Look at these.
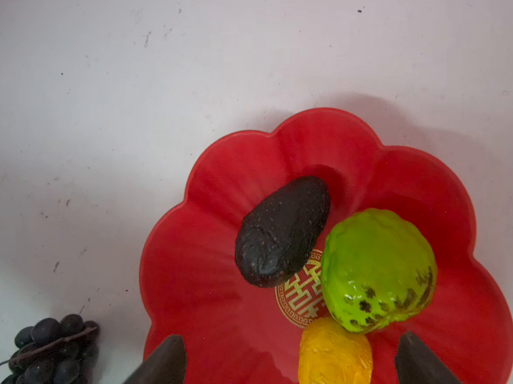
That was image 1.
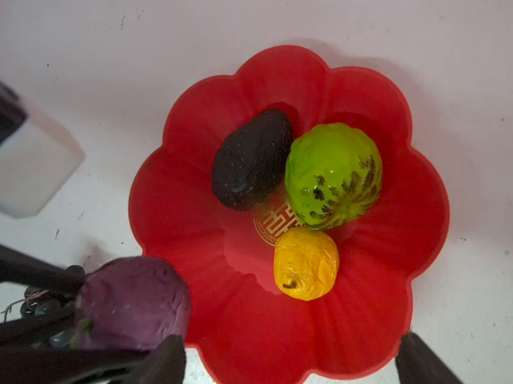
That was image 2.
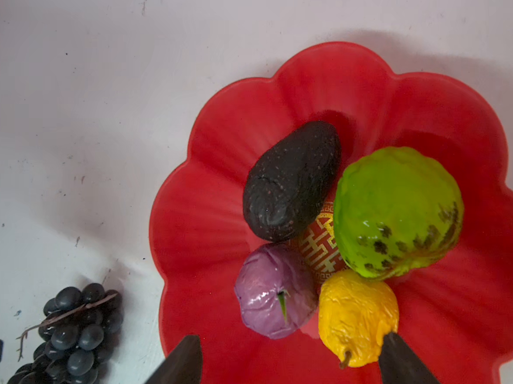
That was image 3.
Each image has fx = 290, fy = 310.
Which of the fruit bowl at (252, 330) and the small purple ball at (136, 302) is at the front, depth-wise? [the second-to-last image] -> small purple ball
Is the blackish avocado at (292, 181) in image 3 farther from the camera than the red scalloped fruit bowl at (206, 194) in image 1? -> No.
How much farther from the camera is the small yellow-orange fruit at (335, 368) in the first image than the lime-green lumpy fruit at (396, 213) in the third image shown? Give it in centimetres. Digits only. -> 3.3
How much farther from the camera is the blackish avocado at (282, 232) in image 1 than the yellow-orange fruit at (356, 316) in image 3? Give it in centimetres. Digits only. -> 3.7
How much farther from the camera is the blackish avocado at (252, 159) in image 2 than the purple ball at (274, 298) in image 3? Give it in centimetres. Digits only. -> 5.0
